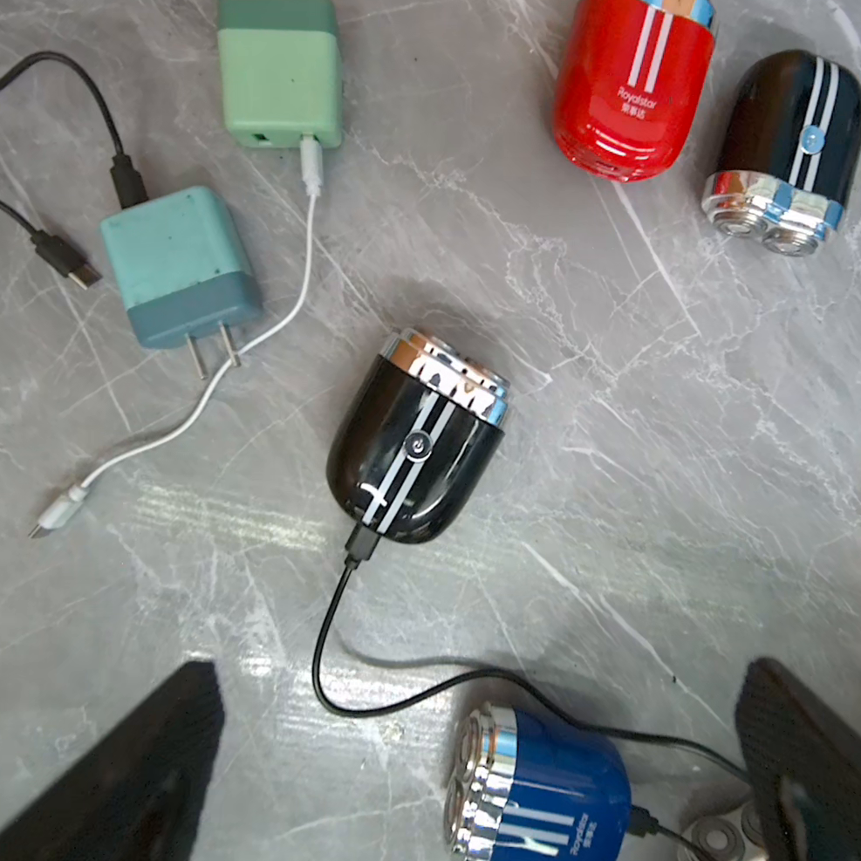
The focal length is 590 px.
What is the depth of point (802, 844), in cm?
8.3
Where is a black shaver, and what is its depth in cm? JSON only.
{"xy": [419, 436], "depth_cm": 21.1}
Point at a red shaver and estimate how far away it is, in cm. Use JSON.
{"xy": [639, 47], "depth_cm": 21.9}
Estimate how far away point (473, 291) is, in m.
0.246
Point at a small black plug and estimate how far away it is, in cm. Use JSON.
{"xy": [58, 254], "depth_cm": 21.9}
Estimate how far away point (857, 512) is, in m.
0.269
